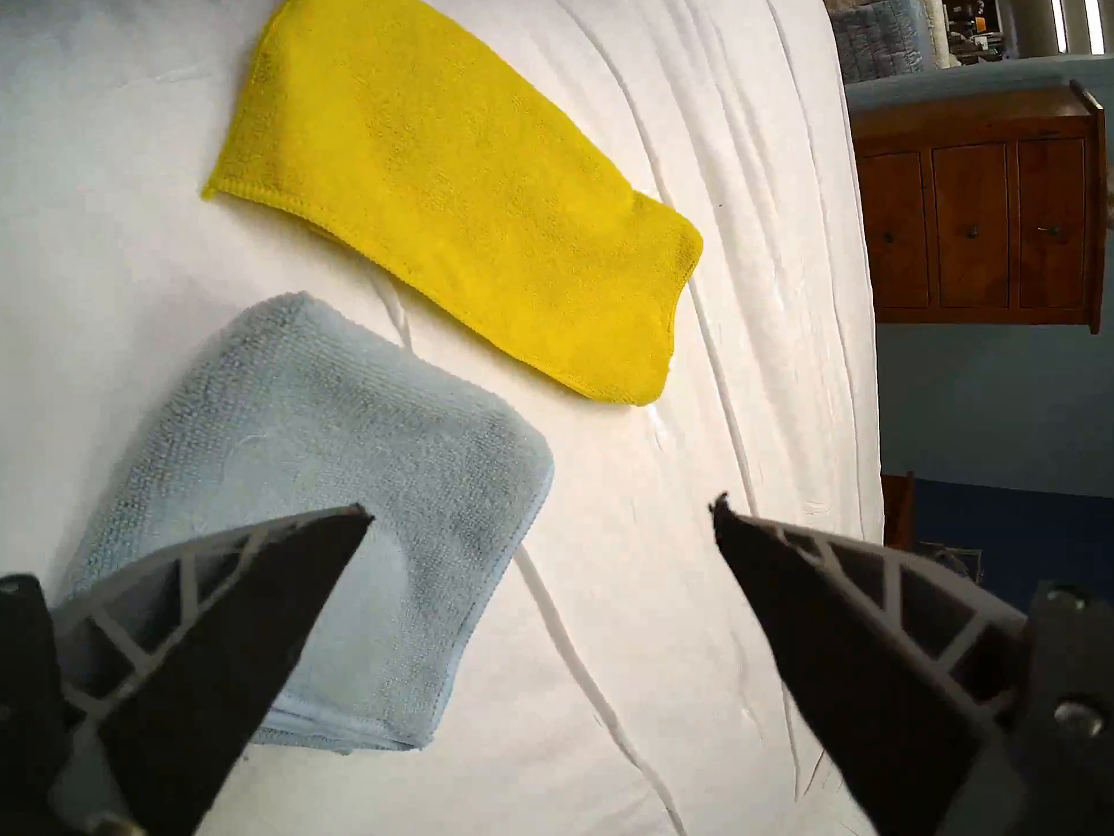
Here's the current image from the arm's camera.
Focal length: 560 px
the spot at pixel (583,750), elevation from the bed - 0 centimetres
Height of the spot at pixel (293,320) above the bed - 4 centimetres
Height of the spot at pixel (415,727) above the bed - 3 centimetres
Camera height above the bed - 19 centimetres
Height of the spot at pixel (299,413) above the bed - 3 centimetres
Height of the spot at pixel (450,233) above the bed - 0 centimetres
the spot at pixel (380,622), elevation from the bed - 2 centimetres
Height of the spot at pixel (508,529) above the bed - 4 centimetres
